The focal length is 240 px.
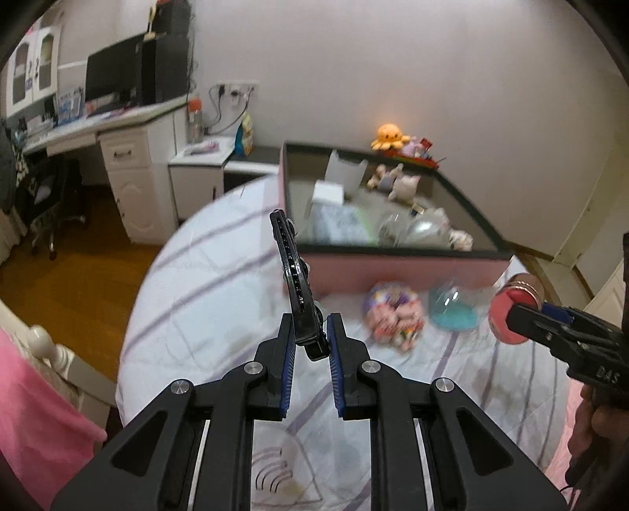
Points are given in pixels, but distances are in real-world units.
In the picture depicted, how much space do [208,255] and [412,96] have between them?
1423mm

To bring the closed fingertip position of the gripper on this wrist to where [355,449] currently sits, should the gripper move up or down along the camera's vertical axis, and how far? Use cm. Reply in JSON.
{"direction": "down", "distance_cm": 9.0}

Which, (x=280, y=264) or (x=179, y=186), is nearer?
(x=280, y=264)

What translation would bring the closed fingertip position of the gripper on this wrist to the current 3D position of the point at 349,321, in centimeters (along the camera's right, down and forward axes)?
(3.5, 1.8, 6.7)

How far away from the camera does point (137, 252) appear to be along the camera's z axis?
1.092m

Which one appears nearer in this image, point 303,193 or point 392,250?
point 392,250

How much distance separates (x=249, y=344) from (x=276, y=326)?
26 mm

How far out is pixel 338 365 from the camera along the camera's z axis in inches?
3.16

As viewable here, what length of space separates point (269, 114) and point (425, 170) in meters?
1.109

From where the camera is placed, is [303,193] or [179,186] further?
[179,186]

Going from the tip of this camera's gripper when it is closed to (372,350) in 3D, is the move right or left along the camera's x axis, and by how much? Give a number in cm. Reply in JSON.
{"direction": "right", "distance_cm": 5.1}

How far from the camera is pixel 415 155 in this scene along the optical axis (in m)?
1.179

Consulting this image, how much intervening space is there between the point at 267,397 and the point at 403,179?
36.1 cm

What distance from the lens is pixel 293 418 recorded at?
0.435 feet

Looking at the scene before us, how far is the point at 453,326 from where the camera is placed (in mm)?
205

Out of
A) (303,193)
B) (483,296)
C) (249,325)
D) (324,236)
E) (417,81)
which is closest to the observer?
(249,325)

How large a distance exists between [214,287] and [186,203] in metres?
1.153

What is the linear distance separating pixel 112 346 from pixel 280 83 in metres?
1.508

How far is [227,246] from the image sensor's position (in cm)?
23.7

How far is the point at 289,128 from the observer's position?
123.6cm

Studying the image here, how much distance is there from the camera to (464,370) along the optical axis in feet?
0.558

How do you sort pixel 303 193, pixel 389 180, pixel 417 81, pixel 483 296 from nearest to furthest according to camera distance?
pixel 483 296, pixel 303 193, pixel 389 180, pixel 417 81

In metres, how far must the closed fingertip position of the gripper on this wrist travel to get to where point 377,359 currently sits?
0.082

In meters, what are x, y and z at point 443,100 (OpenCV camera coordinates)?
(0.797, -0.939, 1.046)

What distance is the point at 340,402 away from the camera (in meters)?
0.065

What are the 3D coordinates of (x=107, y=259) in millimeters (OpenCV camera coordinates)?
(-1121, 6, 1012)

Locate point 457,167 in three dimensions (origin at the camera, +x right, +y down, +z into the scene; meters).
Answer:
(1.006, -0.616, 1.341)
